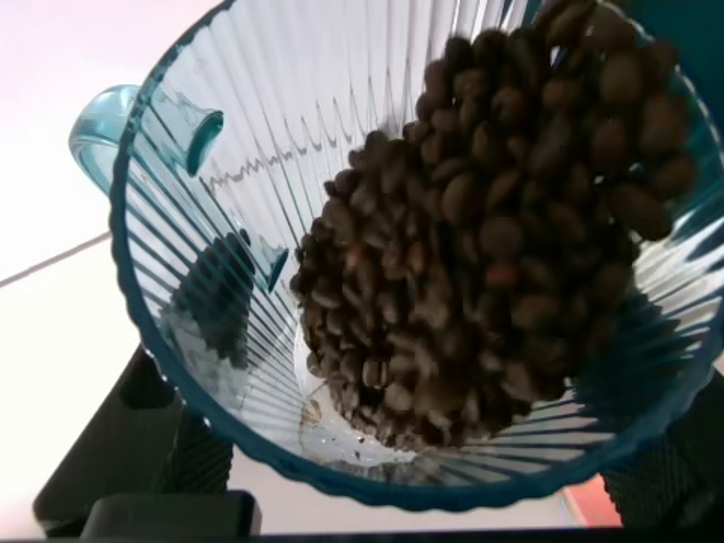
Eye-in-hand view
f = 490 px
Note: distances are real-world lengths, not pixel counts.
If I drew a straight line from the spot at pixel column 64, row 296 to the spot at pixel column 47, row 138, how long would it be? 10.9 cm
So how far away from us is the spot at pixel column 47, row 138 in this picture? 32.3 cm
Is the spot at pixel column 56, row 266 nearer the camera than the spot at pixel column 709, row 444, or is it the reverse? The spot at pixel column 709, row 444
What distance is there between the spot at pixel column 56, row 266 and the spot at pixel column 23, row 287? 2.6 cm
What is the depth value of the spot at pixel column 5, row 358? 33.3 cm
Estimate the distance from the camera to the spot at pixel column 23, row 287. 33.2 cm
